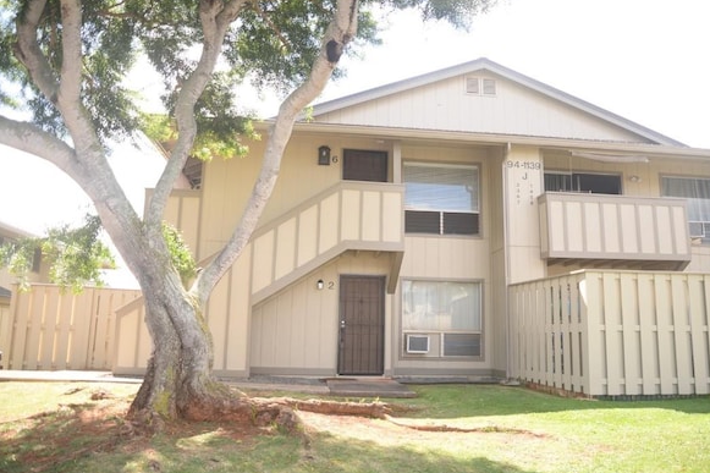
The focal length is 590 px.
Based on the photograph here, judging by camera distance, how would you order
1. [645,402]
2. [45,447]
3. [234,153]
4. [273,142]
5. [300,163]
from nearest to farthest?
[45,447], [273,142], [645,402], [234,153], [300,163]

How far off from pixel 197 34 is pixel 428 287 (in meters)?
7.40

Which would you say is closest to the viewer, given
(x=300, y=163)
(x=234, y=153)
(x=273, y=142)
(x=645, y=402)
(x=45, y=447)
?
(x=45, y=447)

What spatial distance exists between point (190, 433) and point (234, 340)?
18.8 feet

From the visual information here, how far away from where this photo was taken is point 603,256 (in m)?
12.6

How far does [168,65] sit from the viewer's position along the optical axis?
990cm

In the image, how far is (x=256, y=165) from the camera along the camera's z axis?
1345 centimetres

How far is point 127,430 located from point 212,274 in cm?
223

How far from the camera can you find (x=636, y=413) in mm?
7726

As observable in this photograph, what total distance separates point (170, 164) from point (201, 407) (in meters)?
2.93

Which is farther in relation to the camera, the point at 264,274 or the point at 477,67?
the point at 477,67

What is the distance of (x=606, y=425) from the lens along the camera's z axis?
273 inches

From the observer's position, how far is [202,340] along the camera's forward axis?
658 cm

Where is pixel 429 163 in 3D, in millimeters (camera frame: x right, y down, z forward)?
(1793, -1760, 14078)

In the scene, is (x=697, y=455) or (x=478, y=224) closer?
(x=697, y=455)

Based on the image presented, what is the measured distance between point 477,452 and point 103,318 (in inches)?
395

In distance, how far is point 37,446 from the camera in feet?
17.8

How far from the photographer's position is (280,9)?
9461 millimetres

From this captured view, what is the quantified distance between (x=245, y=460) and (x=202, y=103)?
6401 millimetres

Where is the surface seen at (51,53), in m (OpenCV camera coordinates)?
(-4.13, -2.50, 8.13)

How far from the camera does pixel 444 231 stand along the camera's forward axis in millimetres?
13885

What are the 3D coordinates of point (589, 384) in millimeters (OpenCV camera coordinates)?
(3793, 2391, 9366)

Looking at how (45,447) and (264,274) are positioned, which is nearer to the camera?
(45,447)
